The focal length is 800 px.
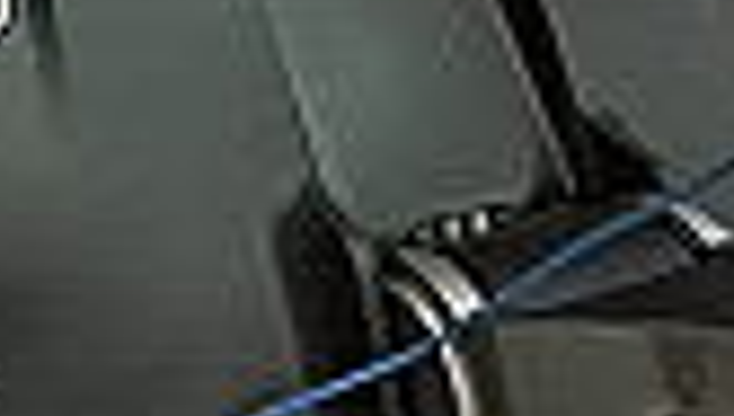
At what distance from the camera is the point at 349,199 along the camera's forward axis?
484mm

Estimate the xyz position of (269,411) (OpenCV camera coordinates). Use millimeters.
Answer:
(-49, 100, 402)

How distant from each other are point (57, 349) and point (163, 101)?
0.142 m

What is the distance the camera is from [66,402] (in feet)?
1.287

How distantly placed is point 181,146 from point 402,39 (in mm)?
180

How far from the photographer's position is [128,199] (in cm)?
41.6

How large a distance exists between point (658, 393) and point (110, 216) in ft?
0.869

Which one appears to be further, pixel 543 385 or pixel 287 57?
pixel 287 57

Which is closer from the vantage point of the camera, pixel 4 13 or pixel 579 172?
pixel 4 13

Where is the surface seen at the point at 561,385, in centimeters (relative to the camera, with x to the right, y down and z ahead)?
(7.7, 7.0, 34.6)

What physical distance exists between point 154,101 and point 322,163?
110 millimetres

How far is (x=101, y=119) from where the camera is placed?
1.367 feet

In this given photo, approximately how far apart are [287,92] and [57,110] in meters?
0.129

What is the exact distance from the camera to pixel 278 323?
43.0cm

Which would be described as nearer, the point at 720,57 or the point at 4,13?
the point at 4,13

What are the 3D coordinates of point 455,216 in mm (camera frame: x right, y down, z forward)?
(53, 5, 511)

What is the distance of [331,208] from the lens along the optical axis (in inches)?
17.91

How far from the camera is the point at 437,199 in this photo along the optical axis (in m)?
0.511

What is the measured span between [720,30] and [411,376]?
0.371 metres

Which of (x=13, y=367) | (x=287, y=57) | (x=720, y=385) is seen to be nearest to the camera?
(x=720, y=385)

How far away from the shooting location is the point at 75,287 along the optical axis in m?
0.401

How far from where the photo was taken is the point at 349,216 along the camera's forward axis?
47.9 cm

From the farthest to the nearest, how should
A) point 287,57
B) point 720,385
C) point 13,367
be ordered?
point 287,57 → point 13,367 → point 720,385
